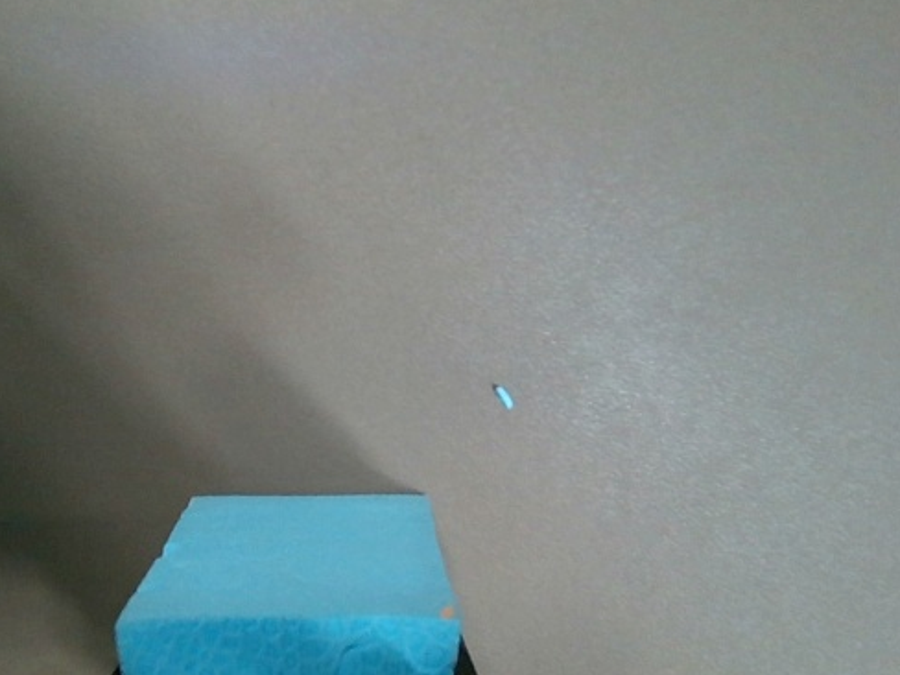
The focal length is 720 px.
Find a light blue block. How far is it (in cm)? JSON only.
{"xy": [292, 631], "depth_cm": 12.1}
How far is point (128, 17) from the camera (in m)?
0.158
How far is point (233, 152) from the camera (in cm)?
16.2
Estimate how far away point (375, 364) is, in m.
0.170
